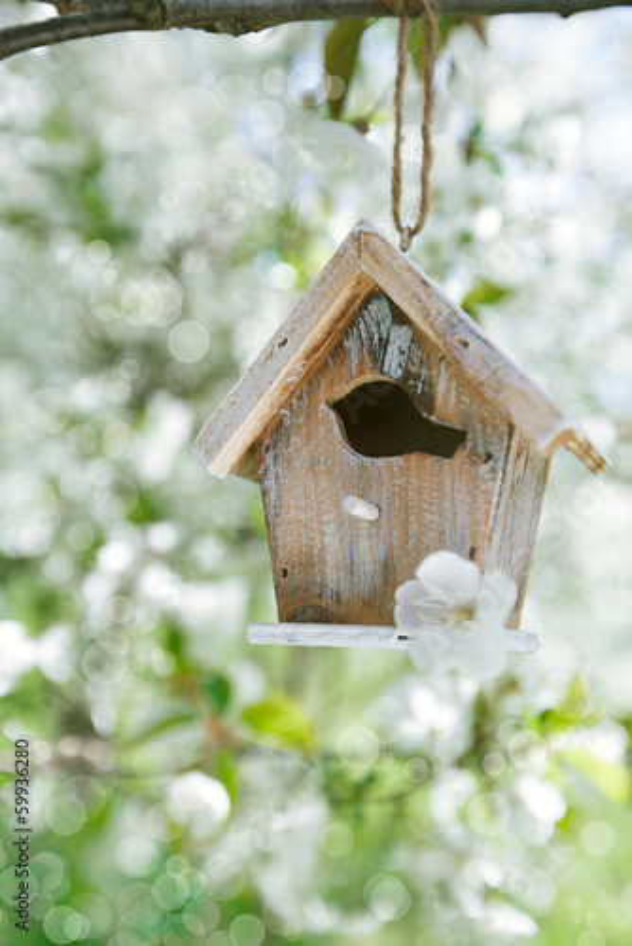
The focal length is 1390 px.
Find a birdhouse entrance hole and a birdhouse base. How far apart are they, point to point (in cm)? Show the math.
Birdhouse entrance hole: pixel (392, 424), depth ≈ 45.6 cm
Birdhouse base: pixel (358, 636), depth ≈ 38.4 cm
Offset in the image plane ≈ 6.3 cm
Depth offset = 45.6 - 38.4 = 7.2 cm
Total distance = √(offset in the image plane² + depth offset²) = √(6.3² + 7.2²) = 9.6 cm
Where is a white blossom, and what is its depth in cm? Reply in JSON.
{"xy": [455, 615], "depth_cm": 37.7}
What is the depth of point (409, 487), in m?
0.41
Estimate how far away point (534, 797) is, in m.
0.55
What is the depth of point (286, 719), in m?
0.54
